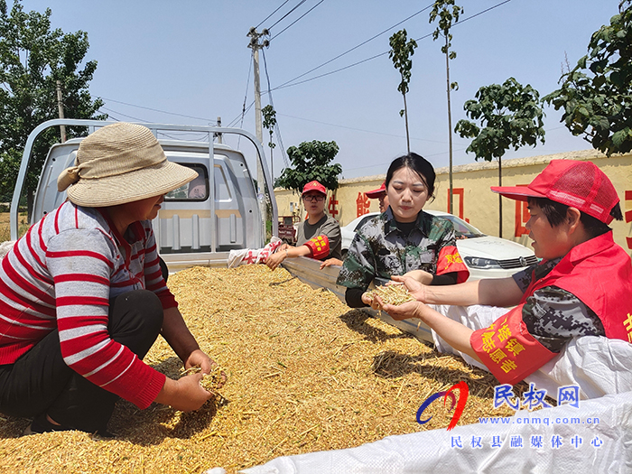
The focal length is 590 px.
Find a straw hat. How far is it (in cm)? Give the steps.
Pixel: (120, 167)
Edge pixels: (59, 176), (196, 172)
Apparent size = √((196 - 59)² + (176 - 172)²) = 137 px
Actual size ≈ 34.5 cm
Depth = focal length × actual size / apparent size = 590 × 34.5 / 137 = 148.6 cm
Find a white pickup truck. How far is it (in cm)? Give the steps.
Pixel: (182, 206)
Edge pixels: (22, 166), (276, 211)
Apparent size = √((276 - 22)² + (211 - 166)²) = 258 px
Actual size ≈ 143.0 cm
Depth = focal length × actual size / apparent size = 590 × 143.0 / 258 = 327.0 cm
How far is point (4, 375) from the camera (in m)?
1.510
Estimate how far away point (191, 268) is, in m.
3.192
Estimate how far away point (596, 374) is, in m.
1.402
